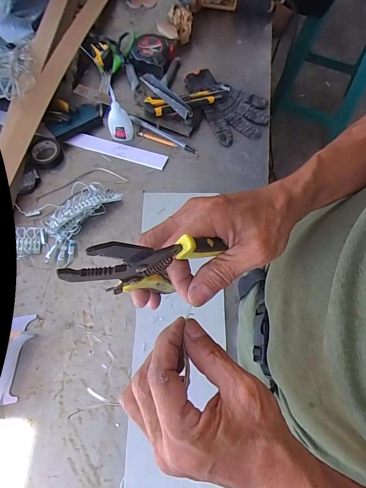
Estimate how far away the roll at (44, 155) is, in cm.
59.5
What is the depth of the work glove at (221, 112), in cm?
64.3
